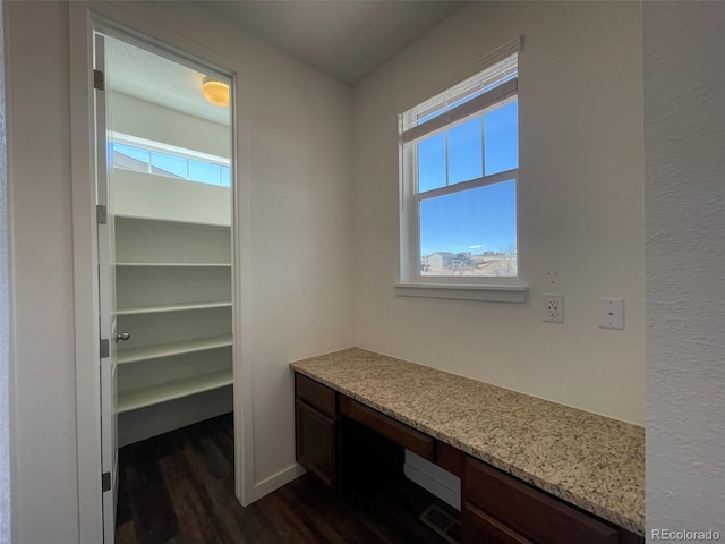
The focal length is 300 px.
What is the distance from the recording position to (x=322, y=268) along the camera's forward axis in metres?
2.20

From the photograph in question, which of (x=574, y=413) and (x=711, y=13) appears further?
(x=574, y=413)

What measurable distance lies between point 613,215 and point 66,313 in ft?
7.59

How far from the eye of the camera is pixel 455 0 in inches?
63.9

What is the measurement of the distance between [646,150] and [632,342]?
94 centimetres

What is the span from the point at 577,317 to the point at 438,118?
134 centimetres

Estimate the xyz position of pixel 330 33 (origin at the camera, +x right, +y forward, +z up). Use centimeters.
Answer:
(-20, 183, 145)

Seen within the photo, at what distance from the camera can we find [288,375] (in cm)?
200

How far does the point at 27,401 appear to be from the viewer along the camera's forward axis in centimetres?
124

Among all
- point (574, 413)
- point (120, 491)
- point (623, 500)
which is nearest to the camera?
point (623, 500)

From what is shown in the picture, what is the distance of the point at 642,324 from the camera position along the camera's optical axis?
116cm

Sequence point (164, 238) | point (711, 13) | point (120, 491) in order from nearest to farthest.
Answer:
point (711, 13) < point (120, 491) < point (164, 238)

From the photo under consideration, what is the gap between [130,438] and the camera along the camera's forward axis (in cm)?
246

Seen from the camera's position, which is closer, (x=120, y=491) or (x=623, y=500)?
(x=623, y=500)

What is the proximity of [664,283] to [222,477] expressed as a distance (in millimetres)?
2515

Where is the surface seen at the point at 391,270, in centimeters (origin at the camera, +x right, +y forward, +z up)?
(20, 210, 1)

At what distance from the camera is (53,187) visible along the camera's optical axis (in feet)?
4.19

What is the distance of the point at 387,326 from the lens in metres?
2.12

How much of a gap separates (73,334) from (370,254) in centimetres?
166

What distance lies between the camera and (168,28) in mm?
1551

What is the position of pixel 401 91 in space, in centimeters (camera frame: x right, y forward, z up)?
(26, 201, 120)

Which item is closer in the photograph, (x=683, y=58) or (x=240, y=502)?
(x=683, y=58)

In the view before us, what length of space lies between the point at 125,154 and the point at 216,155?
2.46ft
